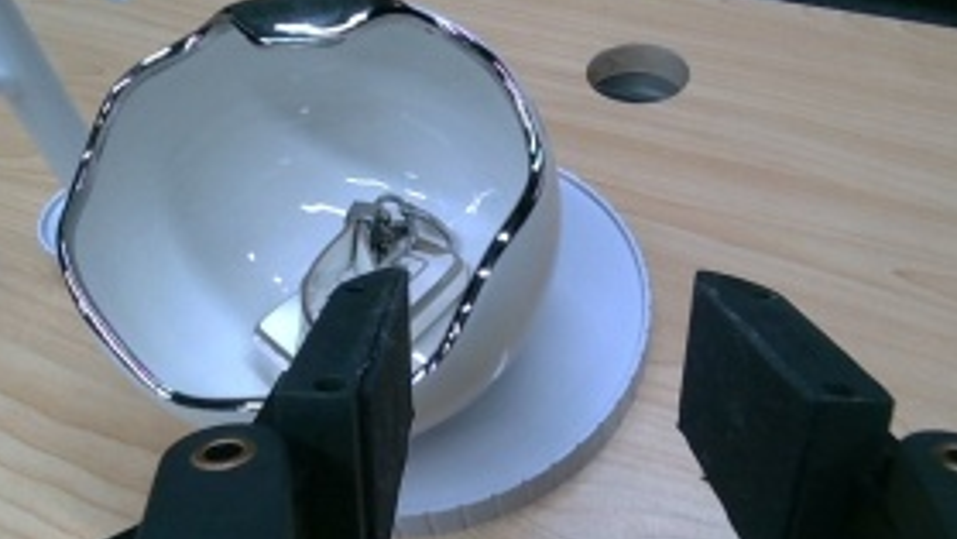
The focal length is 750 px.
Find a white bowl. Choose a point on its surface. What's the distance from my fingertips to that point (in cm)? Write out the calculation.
Where the fingertips would meet: pixel (548, 348), depth: about 11.2 cm
White bowl: pixel (317, 145), depth: about 26.1 cm
Forward = object depth - fingertip depth = 26.1 - 11.2 = 14.9 cm
Right of the fingertips: about -6.9 cm
Down from the fingertips: about -6.2 cm
Total distance = sqrt(forward^2 + right^2 + down^2) = sqrt(14.9^2 + (-6.9)^2 + (-6.2)^2) = 17.6 cm
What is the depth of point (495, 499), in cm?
22.1
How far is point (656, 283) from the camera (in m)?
0.282
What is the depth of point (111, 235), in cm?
21.6
